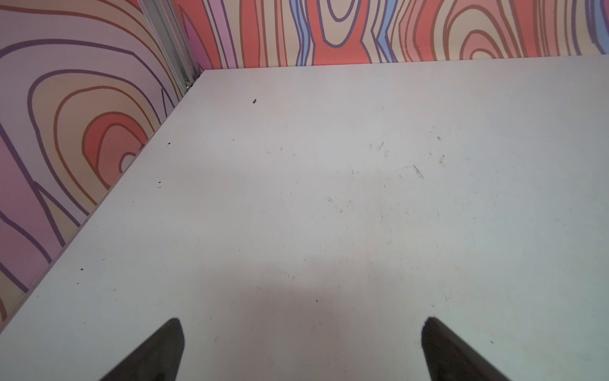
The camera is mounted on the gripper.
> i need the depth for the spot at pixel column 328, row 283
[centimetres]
17
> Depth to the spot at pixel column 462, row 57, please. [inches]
15
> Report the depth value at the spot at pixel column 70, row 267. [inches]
8
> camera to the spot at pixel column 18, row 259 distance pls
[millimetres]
217
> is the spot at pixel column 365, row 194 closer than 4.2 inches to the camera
nope
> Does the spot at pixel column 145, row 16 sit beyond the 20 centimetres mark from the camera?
yep
